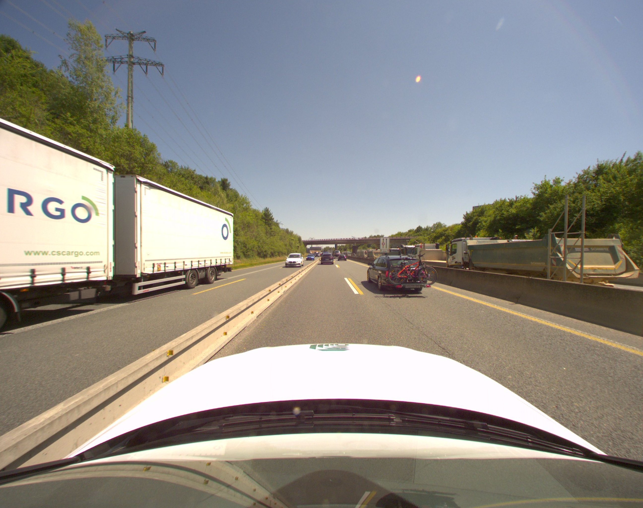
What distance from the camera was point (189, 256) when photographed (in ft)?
34.2

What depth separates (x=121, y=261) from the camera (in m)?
7.04

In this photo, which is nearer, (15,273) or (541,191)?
(15,273)

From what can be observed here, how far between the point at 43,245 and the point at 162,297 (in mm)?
3845

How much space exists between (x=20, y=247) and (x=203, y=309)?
364cm

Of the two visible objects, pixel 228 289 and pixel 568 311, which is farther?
pixel 228 289

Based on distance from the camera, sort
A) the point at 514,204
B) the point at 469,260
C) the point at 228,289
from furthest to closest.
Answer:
the point at 514,204 > the point at 469,260 > the point at 228,289

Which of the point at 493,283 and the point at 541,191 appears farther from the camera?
the point at 541,191

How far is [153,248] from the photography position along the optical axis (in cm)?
854

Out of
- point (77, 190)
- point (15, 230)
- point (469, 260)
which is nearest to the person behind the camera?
point (15, 230)

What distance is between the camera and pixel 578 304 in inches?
226

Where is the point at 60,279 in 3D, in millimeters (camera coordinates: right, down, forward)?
(-5928, 602, 5369)

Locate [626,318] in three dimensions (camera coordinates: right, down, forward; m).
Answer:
(5.95, 1.29, 4.76)

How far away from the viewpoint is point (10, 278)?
15.0 ft

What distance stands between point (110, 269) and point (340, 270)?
15946mm

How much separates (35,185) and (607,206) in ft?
155

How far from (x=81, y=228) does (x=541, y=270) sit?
15681 mm

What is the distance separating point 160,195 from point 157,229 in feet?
3.99

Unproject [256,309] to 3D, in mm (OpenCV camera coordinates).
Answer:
(-1707, 1398, 5942)

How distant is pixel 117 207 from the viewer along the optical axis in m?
6.87

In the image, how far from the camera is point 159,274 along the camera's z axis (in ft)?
28.7

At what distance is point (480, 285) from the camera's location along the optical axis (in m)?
9.39

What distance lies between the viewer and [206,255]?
1191 cm
